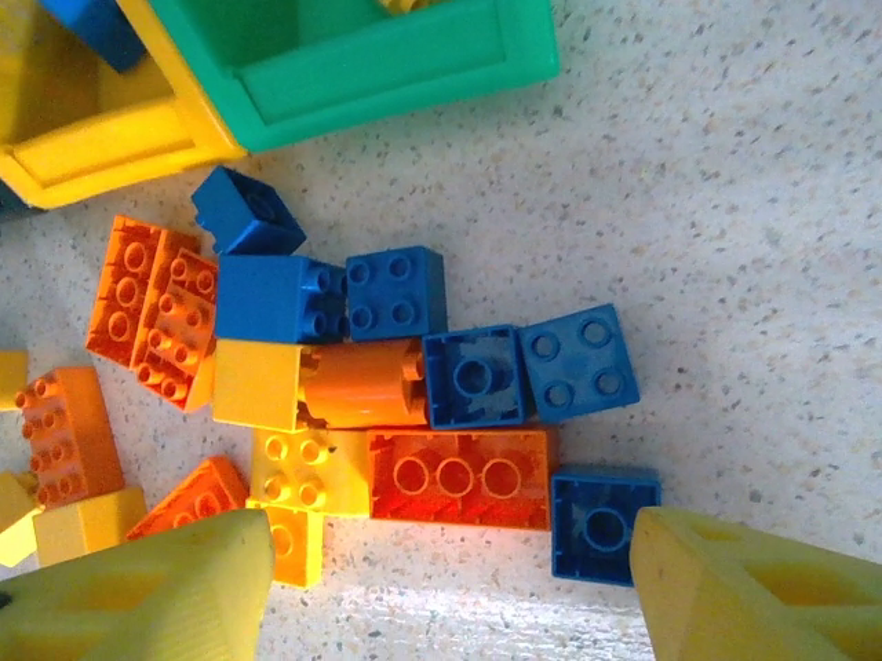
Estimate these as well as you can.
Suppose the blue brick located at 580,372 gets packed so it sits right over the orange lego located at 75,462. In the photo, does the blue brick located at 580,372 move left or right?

Left

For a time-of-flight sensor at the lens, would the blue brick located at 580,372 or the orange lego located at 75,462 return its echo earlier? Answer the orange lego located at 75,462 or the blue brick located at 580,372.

The blue brick

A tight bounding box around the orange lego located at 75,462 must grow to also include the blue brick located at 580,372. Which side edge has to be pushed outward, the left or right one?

Right

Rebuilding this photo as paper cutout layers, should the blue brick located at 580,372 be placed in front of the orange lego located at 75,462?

Yes

